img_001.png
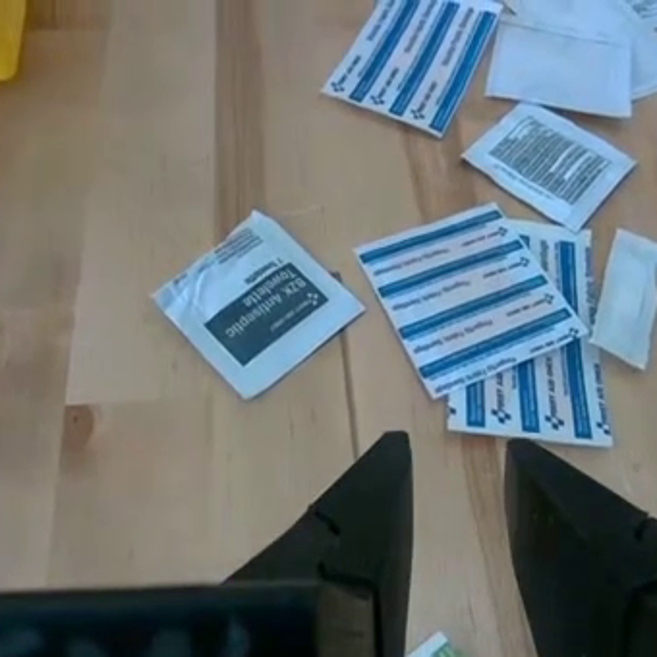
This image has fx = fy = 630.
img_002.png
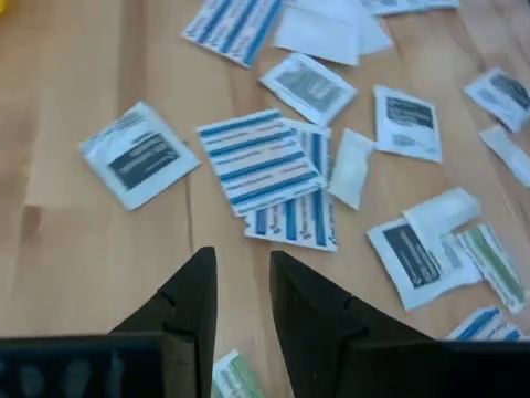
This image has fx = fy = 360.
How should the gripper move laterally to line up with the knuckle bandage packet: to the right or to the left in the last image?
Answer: left
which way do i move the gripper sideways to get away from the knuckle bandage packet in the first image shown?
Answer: left
